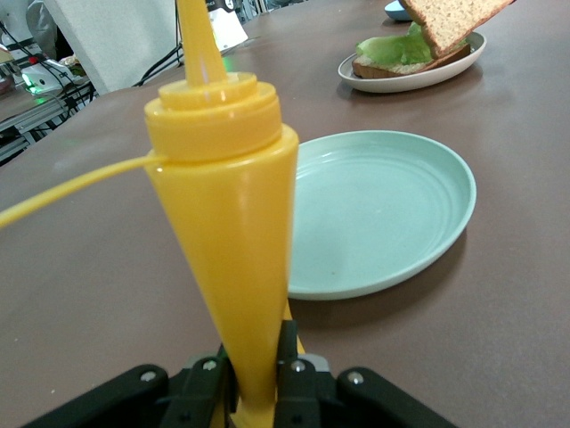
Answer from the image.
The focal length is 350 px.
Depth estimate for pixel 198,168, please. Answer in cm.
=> 7.5 cm.
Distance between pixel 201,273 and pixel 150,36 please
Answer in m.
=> 1.406 m.
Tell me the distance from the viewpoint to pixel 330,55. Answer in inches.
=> 27.0 in.
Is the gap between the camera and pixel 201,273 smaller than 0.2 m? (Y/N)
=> Y.
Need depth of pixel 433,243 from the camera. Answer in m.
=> 0.218 m.
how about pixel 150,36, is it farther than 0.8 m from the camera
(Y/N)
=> Y.
